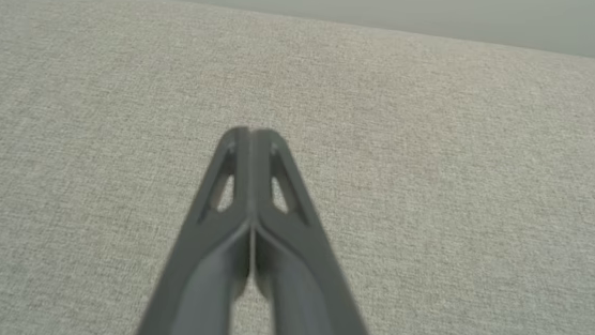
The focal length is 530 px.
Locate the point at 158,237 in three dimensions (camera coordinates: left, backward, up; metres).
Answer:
(0.068, -0.257, -0.034)

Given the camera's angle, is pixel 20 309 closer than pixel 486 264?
Yes

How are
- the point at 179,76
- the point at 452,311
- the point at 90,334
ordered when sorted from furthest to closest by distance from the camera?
the point at 179,76, the point at 452,311, the point at 90,334

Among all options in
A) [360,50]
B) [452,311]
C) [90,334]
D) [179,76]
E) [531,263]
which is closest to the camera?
[90,334]

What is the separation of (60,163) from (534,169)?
10.88 inches

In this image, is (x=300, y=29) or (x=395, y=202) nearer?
(x=395, y=202)

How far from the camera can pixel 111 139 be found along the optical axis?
0.29m

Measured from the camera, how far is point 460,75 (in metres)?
0.41

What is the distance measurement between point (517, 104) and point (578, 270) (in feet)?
0.46

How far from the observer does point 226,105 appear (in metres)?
0.33

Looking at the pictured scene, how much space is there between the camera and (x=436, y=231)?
11.27 inches

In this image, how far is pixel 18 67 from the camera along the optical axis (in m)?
0.33

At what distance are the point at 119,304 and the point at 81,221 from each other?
0.05 metres

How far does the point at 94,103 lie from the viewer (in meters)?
0.32

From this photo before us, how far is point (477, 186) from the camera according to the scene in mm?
315

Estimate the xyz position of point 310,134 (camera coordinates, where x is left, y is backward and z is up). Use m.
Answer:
(-0.008, -0.326, 0.021)

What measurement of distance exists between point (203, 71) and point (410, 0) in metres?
0.37

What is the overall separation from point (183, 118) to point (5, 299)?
5.52 inches

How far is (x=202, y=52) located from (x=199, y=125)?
3.35 inches

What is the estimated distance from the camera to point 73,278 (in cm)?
23.5

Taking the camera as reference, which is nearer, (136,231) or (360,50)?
(136,231)

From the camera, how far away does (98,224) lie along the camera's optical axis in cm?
25.5

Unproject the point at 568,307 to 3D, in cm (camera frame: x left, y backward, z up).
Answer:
(-12.4, -26.9, -6.4)
